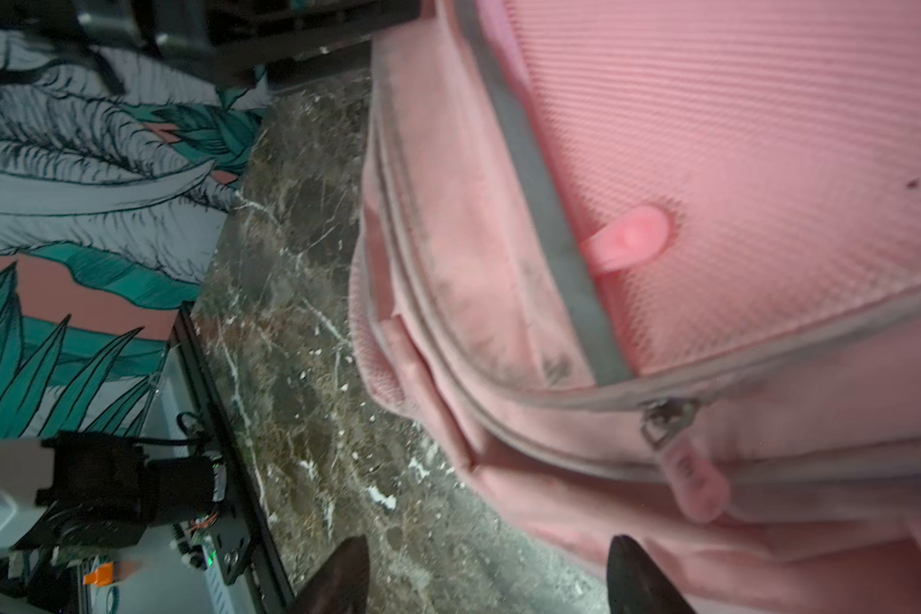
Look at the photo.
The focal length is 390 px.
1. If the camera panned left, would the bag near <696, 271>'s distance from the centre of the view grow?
Yes
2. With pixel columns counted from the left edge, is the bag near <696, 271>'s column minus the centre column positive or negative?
Positive
